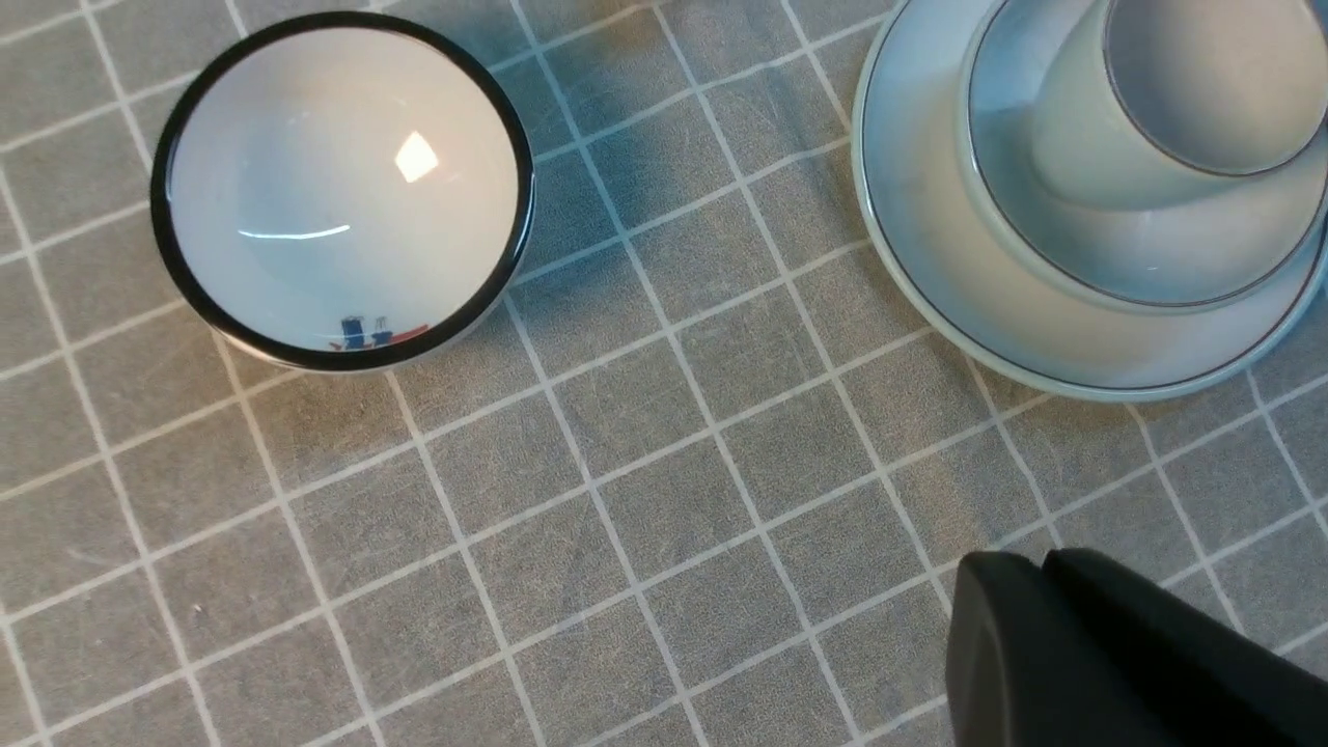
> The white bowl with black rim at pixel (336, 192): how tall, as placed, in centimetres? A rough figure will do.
5 cm
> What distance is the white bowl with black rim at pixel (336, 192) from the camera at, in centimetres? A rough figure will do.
31 cm
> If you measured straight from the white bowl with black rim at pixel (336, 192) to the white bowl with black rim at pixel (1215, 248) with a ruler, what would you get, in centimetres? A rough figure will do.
29 cm
